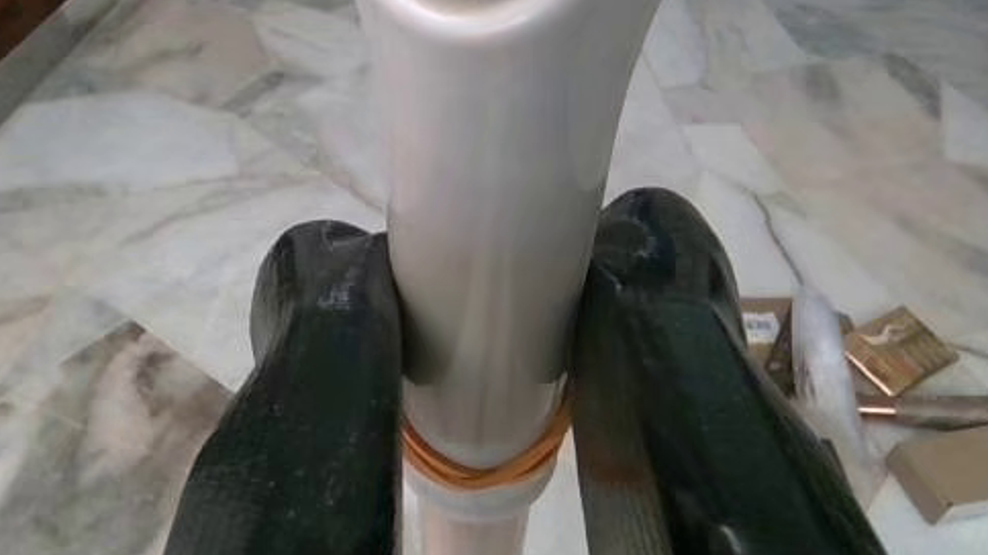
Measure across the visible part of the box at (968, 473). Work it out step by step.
Real span ≈ 9.1 cm
Edge pixels: (961, 430), (975, 515)
Span in the image = sqrt((975 - 961)^2 + (515 - 430)^2) = 86 px
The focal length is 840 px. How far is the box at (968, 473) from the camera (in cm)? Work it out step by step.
Distance = focal length * real span / span in the image = 840 * 9.1 / 86 = 88.9 cm
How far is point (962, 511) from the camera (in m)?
0.87
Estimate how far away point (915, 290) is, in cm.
113.1
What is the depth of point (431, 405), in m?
0.10
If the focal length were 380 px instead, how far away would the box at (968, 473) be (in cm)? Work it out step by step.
Distance = focal length * real span / span in the image = 380 * 9.1 / 86 = 40.2 cm
